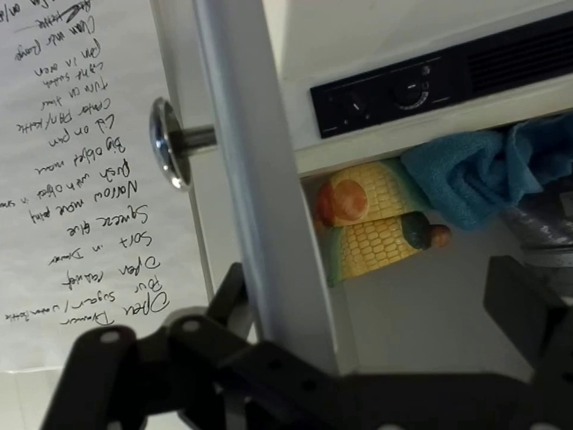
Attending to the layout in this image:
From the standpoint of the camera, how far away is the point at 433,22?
1.238 feet

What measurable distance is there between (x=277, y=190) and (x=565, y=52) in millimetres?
368

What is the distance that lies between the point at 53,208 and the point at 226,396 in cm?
53.0

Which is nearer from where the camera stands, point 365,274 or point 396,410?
point 396,410

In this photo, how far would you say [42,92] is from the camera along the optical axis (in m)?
0.53

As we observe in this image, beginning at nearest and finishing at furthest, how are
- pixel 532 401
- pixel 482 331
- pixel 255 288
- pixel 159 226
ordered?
pixel 532 401 → pixel 255 288 → pixel 159 226 → pixel 482 331

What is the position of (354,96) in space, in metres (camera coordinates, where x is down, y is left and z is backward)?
(-0.114, -0.066, -0.420)

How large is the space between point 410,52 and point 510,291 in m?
0.32

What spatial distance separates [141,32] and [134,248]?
24.4 centimetres

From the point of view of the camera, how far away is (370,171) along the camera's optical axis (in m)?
0.49

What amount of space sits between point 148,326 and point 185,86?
279 millimetres

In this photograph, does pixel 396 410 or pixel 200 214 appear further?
pixel 200 214

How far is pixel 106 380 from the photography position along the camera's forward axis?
3.57 inches

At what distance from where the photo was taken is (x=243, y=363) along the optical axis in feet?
0.30

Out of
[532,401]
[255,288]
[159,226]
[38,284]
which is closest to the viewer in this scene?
[532,401]

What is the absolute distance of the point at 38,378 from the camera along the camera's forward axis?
0.58m

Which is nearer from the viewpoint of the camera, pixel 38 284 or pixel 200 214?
pixel 200 214

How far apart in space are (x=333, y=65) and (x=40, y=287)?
0.45m

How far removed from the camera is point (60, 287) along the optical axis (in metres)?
0.55

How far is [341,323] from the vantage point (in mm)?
708

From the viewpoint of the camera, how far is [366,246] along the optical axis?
1.607 feet

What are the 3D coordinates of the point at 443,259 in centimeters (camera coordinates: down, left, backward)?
(7.1, -25.1, -69.6)

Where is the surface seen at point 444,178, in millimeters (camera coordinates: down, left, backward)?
(-36, -157, -435)
